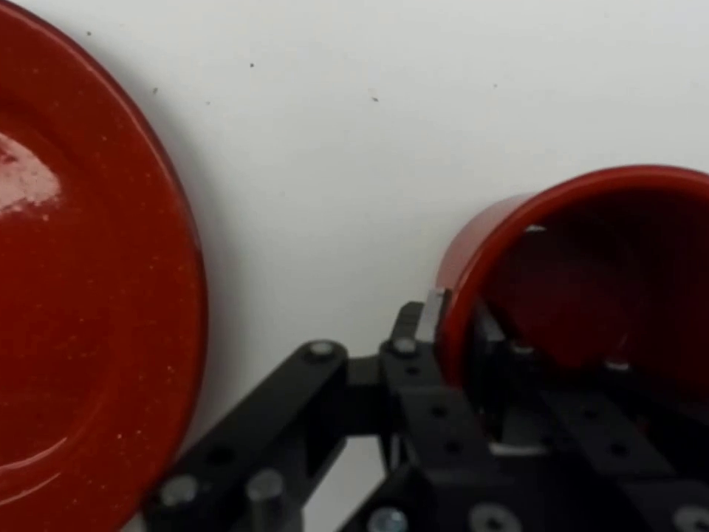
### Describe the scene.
A black mechanical gripper reaches in from the bottom, with its fingers at the rim of a red vessel on the right. A glossy red dish is partly visible on the left. Both are over a plain white surface with a few dark specks.

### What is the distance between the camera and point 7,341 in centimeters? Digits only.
24.8

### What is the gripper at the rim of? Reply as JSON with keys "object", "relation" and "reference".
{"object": "gripper", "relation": "at the rim of", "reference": "red cup"}

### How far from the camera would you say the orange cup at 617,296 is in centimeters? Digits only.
21.6

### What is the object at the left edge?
A red plate

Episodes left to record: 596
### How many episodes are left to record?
596 episodes

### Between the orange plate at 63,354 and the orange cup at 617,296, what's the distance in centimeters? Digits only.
24.0

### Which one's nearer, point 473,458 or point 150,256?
point 473,458

